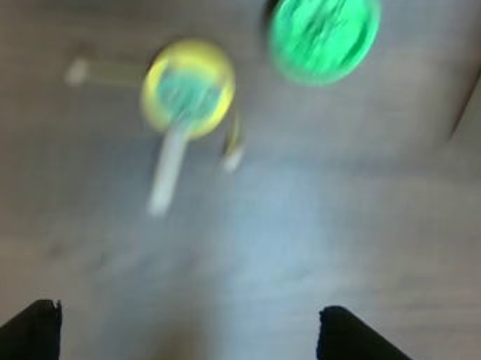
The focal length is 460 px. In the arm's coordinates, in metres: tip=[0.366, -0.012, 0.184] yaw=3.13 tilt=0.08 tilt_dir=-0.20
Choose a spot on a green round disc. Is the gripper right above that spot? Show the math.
Green round disc: pixel (326, 13)
Going straight down, the gripper lands at: (217, 84)
Offset right in the image ≈ 0.053 m
Offset up in the image ≈ 0.043 m
Image right, in the arm's axes = (cos(yaw), sin(yaw)) = (cos(3.13), sin(3.13)) = (-1.000, 0.012)
Image up, in the arm's axes = (-sin(yaw), cos(yaw)) = (-0.012, -1.000)
Move = offset right × image right + offset up × image up = 0.053 × (-1.000, 0.012) + 0.043 × (-0.012, -1.000) = (-0.054, -0.042) m
Goal = tip + move = (0.366, -0.012) + (-0.054, -0.042) = (0.312, -0.054) m
Distance to move = √((-0.054)² + (-0.042)²) = 0.068 m
Lined up (within 0.02 m)? 0.068 ≥ 0.02, so no
